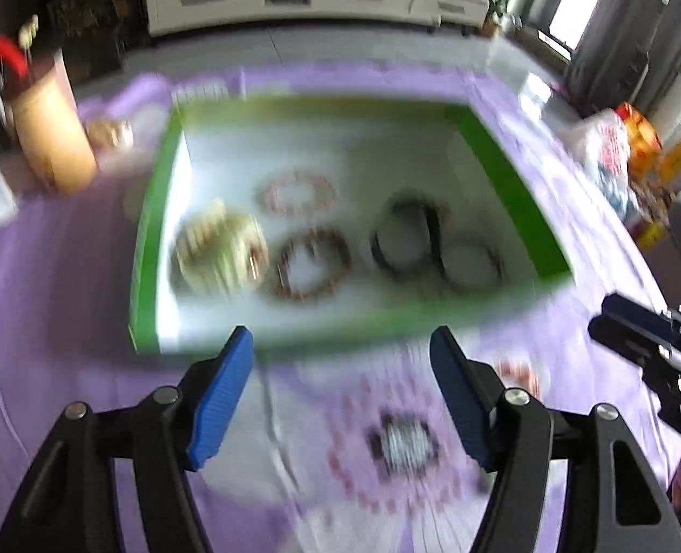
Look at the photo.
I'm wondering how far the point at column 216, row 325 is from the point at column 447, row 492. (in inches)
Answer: 7.8
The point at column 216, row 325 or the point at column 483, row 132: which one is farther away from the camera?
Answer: point at column 483, row 132
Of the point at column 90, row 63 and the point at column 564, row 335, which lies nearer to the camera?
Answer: point at column 564, row 335
